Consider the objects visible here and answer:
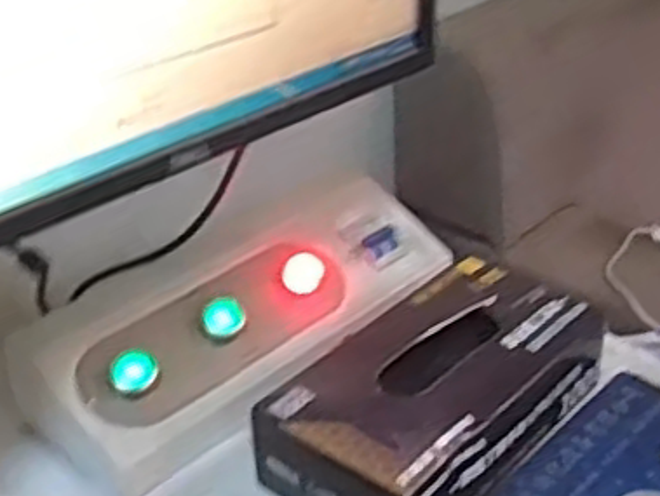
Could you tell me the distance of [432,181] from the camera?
1.149 meters

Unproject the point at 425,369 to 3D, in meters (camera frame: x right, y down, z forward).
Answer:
(0.059, 0.076, 0.616)

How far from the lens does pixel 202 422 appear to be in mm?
645

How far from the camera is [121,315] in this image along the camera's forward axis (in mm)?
671

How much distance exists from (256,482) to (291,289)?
0.156 m

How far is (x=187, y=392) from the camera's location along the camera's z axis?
0.652 metres

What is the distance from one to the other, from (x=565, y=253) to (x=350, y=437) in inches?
22.91

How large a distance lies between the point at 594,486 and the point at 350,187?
1.077 feet

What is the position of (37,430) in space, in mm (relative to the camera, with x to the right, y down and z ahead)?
(-194, 122, 680)

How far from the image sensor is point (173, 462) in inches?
24.34

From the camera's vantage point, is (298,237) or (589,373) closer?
(589,373)

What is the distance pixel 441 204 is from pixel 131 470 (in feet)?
2.065

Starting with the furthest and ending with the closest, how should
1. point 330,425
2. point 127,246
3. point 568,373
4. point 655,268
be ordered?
point 655,268 → point 127,246 → point 568,373 → point 330,425

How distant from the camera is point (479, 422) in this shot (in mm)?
580

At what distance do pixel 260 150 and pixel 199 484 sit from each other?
44.6 centimetres

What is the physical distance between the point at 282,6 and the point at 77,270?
45.7cm

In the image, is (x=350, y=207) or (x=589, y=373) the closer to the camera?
(x=589, y=373)

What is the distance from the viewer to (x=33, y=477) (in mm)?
653

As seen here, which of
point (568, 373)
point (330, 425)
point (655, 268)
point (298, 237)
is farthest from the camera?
point (655, 268)

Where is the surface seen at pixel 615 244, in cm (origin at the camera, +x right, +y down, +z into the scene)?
(32.9, -0.5, 113.4)

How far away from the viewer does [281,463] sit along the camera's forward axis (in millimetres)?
595

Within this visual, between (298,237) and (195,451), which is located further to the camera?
(298,237)

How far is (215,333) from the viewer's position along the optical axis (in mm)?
683
